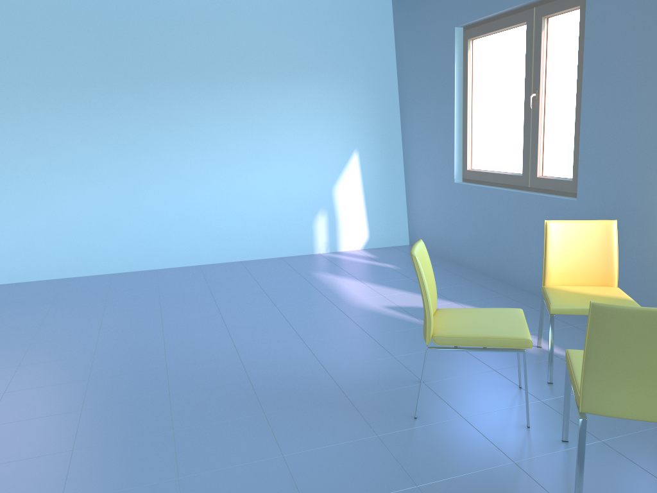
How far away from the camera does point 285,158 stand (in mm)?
5462

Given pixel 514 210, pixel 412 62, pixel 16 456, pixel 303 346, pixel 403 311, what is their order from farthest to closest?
pixel 412 62, pixel 514 210, pixel 403 311, pixel 303 346, pixel 16 456

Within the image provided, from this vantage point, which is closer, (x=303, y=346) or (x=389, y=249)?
(x=303, y=346)

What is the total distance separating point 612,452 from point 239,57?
4479 millimetres

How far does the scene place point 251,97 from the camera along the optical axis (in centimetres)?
534

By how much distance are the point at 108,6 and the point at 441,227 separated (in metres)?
3.52

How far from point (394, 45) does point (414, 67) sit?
1.66ft

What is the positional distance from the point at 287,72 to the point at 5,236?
2.92m

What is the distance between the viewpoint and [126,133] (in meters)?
5.03

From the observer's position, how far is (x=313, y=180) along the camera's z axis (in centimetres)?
556

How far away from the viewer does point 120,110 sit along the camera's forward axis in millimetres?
5007

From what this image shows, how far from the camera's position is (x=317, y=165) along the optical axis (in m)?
5.56

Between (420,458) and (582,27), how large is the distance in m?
2.73

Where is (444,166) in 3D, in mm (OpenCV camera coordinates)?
(1030, -706, 5031)

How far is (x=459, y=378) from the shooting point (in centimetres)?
276

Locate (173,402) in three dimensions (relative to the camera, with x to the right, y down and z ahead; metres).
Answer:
(-0.72, 0.72, 2.63)

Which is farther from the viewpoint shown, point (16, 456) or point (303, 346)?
point (303, 346)

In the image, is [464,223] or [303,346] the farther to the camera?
[464,223]

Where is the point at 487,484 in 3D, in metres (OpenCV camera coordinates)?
(0.54, 0.81, 1.94)

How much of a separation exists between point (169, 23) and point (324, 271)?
8.58 feet

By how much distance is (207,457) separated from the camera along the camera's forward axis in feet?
7.14

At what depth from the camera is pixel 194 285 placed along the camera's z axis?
4671 mm

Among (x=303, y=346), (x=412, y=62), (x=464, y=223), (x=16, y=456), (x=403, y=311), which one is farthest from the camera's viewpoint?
(x=412, y=62)
